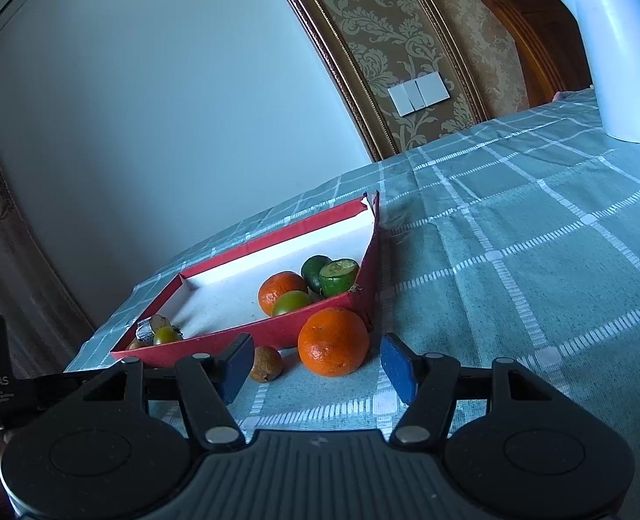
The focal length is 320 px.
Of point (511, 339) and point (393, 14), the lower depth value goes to point (511, 339).
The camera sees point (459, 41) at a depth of 79.8 cm.
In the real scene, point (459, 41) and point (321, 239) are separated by 90.7 cm, point to point.
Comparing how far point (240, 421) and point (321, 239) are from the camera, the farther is point (321, 239).
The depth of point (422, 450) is 5.3 cm.
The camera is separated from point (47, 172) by 87.2 cm.
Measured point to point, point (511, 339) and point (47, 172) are 139.9 cm apart.
